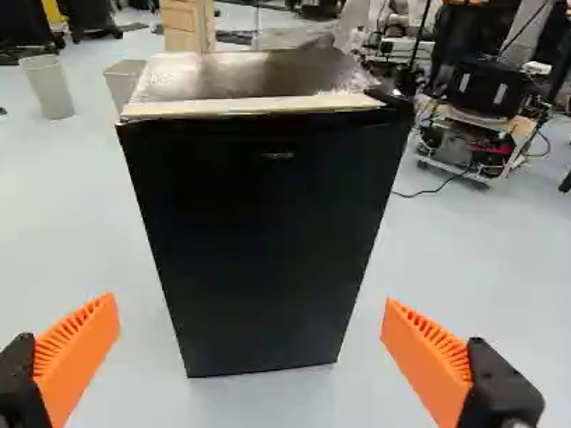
What's the as-the-crow-flies distance from the spot at pixel x=550, y=340 to the door at x=254, y=246, in cm?
=> 115.8
dist the spot at pixel x=10, y=126 to the spot at pixel x=554, y=151, in cm?
=> 386.3
How far is the spot at pixel x=288, y=174 from the spot at pixel x=320, y=63, in cm?
=> 32.8
Is it the case that the spot at pixel x=147, y=103 is closer to the camera than the door at x=254, y=246? Reply YES or NO.
=> YES
Work out how far the spot at pixel x=288, y=174 is from the camera's viewpoint. Measure in cm.
=> 58.5
Taking 190cm as the threshold, is the spot at pixel x=550, y=340 beyond it from the camera? Reply YES or NO.
=> NO
what depth is the spot at pixel x=10, y=126 at
Measure in cm.
=> 235.8
How much farther off is the spot at pixel x=515, y=290 than the spot at pixel x=320, y=63, in cm?
=> 59.9
